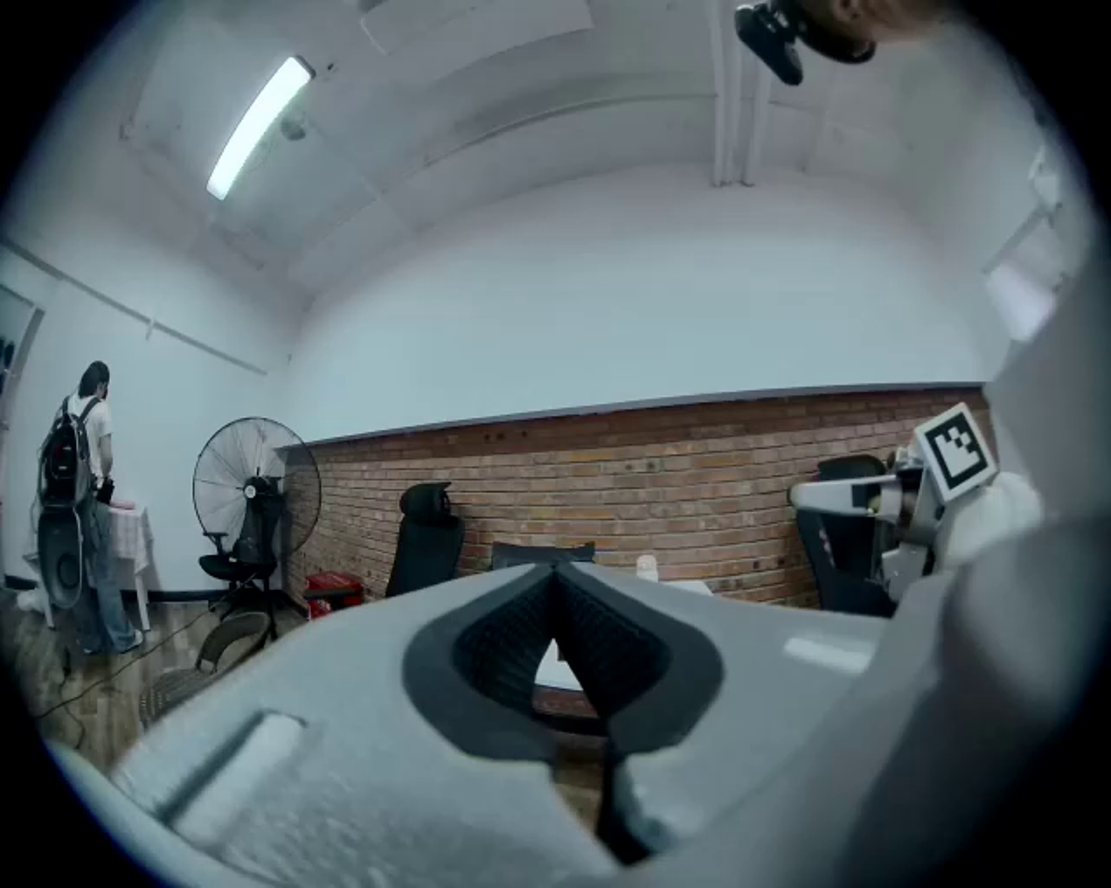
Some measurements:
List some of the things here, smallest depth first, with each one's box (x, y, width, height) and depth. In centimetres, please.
white bottle: [637, 553, 23, 30], 75.2 cm
black office chair: [385, 482, 78, 116], 97.8 cm

